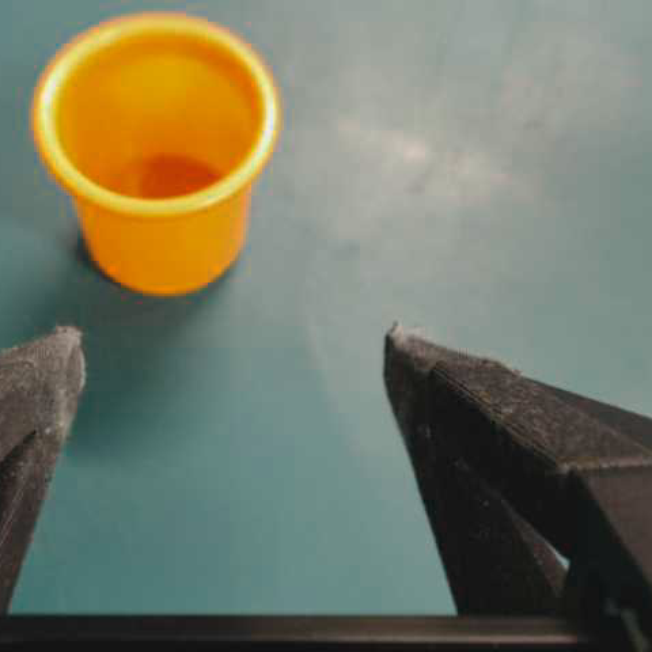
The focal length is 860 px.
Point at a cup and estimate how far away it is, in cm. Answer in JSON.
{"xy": [158, 151], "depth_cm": 26.9}
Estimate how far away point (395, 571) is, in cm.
22.8
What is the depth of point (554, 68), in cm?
29.5
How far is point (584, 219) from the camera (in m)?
0.27
